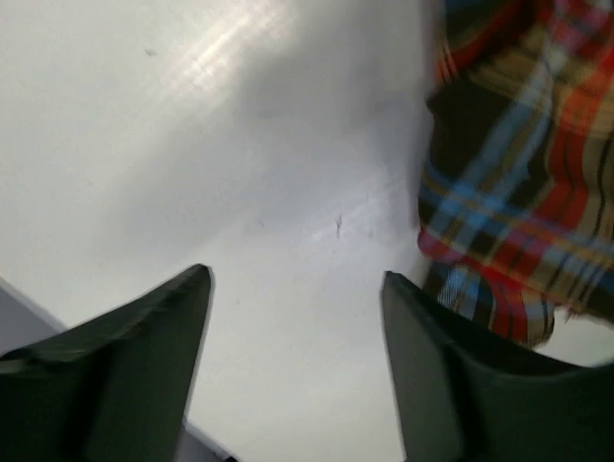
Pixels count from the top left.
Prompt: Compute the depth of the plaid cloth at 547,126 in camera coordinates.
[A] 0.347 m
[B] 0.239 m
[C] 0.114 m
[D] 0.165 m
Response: D

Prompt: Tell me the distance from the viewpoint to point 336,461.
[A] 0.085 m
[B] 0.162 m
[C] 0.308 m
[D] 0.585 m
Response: C

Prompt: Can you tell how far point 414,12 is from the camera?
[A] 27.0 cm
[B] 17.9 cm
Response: B

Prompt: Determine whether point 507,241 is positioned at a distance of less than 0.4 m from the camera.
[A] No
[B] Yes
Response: B

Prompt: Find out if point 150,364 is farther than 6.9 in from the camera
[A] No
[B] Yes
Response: A

